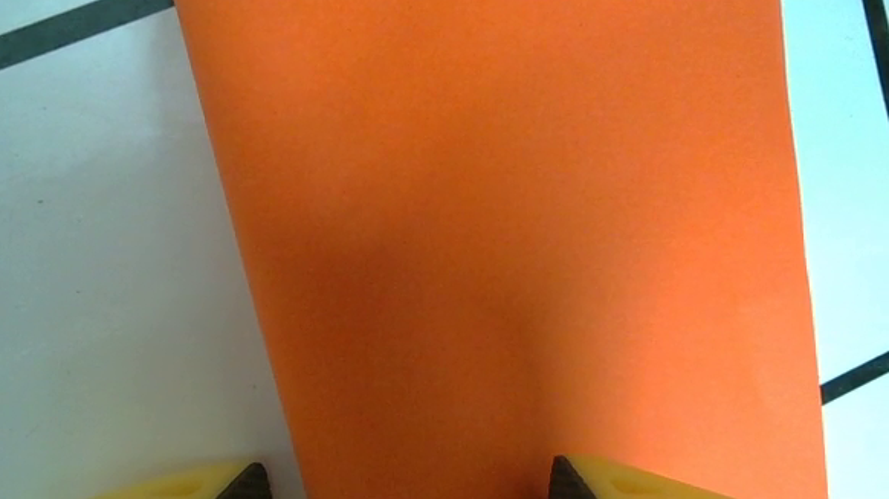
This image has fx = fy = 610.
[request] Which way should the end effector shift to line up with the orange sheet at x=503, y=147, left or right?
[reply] The orange sheet at x=503, y=147? right.
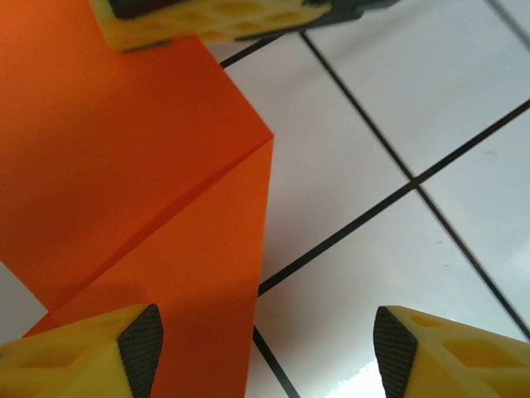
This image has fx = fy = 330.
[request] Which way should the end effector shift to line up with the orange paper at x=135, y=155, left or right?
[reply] The orange paper at x=135, y=155? left.
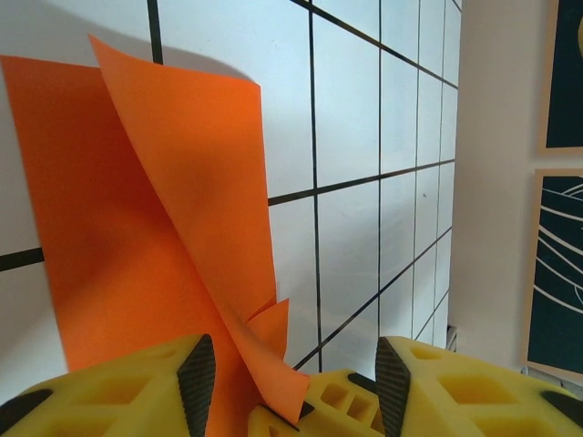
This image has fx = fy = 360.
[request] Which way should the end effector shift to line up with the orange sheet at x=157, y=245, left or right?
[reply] The orange sheet at x=157, y=245? left.
